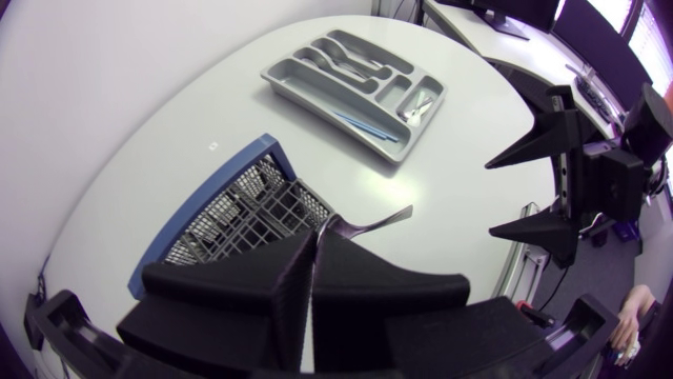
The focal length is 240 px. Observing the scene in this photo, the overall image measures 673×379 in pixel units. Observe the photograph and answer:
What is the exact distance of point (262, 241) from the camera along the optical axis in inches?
10.04

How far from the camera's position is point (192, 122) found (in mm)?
500

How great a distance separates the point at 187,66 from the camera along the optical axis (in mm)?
553

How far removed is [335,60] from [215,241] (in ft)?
1.724

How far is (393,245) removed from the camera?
365mm

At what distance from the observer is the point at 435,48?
0.651 m

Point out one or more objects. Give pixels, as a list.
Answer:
- grey drawer organizer (305, 94)
- silver utensil (396, 217)

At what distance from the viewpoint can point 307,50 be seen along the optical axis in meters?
0.539

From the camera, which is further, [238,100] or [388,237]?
[238,100]

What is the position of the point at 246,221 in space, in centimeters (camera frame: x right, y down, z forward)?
(-9.3, 5.8, 26.2)

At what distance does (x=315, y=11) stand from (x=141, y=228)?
95.7cm

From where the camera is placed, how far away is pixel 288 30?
27.34 inches

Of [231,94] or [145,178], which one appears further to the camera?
[231,94]

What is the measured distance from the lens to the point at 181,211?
0.551 feet

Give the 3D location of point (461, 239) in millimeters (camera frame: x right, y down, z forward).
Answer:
(239, 120, 364)

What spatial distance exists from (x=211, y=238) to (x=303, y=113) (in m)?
0.334

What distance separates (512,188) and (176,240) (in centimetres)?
58.7

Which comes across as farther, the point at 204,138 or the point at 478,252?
the point at 204,138
